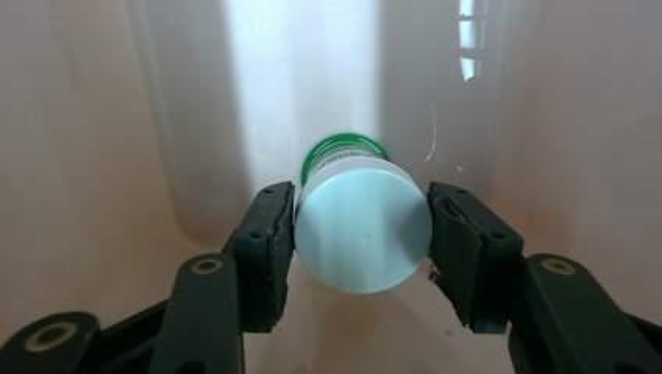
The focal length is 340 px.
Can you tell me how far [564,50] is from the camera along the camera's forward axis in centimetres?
12.8

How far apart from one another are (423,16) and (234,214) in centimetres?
10.8

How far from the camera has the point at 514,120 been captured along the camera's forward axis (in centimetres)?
13.8

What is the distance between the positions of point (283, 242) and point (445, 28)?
0.101 meters

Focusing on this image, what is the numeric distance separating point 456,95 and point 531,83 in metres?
0.029

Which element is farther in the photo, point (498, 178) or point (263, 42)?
point (498, 178)

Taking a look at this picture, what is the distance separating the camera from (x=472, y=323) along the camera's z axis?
0.242ft

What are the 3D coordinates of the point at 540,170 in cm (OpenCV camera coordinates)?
(9.2, -0.7, 14.8)

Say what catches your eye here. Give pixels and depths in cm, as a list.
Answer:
- small bottle (363,234): 8.5 cm

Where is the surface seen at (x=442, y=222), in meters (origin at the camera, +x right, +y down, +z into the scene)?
(0.028, 0.009, 0.085)

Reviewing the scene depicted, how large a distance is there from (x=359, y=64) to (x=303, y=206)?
2.79 inches

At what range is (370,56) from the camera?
12.8 centimetres

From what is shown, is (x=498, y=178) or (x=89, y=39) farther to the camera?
(x=498, y=178)

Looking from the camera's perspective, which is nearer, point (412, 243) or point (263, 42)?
point (412, 243)

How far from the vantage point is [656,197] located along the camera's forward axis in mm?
159

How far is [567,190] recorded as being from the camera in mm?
153

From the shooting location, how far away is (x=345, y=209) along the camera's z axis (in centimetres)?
8.3

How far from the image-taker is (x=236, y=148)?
0.137m
